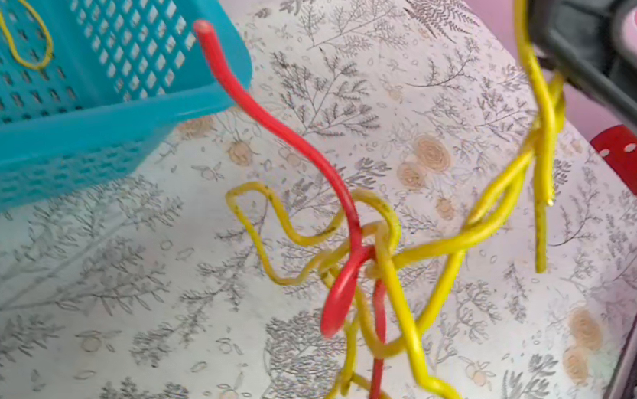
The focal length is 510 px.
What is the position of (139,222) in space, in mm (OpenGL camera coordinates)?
(-98, -11, -333)

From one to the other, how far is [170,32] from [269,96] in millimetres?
124

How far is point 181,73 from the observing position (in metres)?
0.31

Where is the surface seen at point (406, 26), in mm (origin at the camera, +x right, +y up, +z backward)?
(99, 177, -548)

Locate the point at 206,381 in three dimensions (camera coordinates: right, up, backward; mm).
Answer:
(-55, -90, -302)

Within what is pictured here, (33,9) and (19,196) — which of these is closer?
(19,196)

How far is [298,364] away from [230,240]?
85 mm

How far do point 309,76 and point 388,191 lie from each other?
0.12m

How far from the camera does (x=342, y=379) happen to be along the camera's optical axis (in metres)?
0.28

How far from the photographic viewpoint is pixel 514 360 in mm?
379

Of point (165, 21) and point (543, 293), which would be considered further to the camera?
point (543, 293)

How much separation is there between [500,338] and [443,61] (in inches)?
11.40

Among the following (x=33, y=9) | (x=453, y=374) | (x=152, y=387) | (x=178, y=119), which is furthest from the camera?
(x=33, y=9)

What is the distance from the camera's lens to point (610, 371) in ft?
1.35

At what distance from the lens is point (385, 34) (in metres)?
0.52

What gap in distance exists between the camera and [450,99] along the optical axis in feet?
1.68

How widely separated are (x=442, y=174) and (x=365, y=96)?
9.6cm

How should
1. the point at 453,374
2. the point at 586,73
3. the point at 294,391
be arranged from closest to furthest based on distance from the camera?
the point at 586,73 < the point at 294,391 < the point at 453,374

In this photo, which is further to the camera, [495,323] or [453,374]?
[495,323]

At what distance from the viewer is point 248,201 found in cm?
36.6

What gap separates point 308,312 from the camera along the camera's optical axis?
0.34 metres

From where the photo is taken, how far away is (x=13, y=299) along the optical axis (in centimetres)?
29.2

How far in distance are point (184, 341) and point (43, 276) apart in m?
0.07
